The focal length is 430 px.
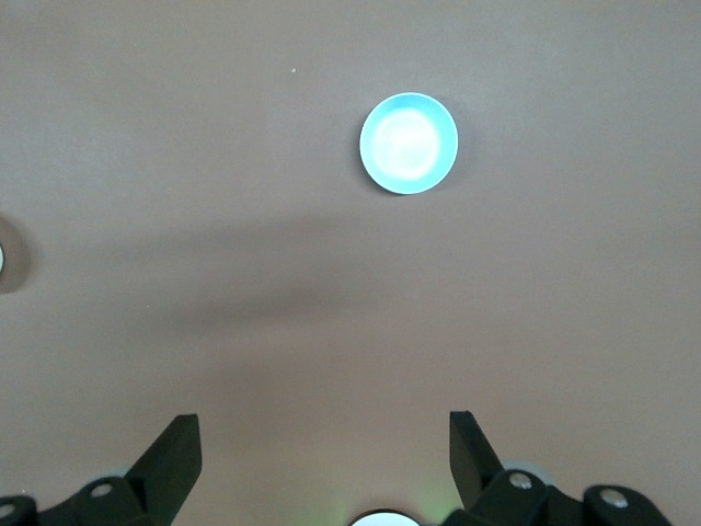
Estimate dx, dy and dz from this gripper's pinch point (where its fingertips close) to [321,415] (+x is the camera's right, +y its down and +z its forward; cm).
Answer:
(-3.9, 17.6, 49.5)

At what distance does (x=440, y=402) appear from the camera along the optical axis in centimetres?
64.8

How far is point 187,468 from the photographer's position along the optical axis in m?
0.138

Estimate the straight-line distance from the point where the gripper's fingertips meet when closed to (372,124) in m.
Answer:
0.448

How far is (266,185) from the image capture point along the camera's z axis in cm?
57.6

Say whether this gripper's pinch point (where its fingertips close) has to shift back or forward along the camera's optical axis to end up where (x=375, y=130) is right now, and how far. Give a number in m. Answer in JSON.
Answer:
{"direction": "forward", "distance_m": 0.383}

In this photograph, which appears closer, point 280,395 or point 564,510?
point 564,510

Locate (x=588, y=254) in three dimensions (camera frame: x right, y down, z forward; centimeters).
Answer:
(32.8, -1.4, 58.7)

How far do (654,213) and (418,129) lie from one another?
1.121 feet

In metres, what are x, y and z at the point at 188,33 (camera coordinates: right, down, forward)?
(-0.208, -0.292, 0.531)

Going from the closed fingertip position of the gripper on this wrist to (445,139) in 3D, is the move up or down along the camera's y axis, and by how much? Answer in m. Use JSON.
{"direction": "up", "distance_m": 0.220}

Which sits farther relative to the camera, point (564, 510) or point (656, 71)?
point (656, 71)

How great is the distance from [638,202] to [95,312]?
0.787m

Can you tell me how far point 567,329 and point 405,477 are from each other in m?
0.345

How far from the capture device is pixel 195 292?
2.019 feet

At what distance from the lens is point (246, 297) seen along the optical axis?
2.019ft

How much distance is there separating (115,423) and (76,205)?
34.7cm

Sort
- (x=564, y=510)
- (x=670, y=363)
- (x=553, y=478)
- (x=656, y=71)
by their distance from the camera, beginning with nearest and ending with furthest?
(x=564, y=510) < (x=656, y=71) < (x=670, y=363) < (x=553, y=478)

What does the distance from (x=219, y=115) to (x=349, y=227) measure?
0.226 metres

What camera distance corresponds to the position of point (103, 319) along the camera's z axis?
2.065 ft

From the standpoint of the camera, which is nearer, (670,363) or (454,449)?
(454,449)

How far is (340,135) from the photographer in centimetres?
55.8

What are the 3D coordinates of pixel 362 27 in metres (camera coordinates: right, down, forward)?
(0.011, -0.296, 0.526)

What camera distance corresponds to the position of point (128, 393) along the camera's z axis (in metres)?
0.658

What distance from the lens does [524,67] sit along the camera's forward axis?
0.532 meters

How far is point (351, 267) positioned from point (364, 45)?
11.41 inches

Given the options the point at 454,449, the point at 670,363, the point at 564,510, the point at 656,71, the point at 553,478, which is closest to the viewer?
the point at 564,510
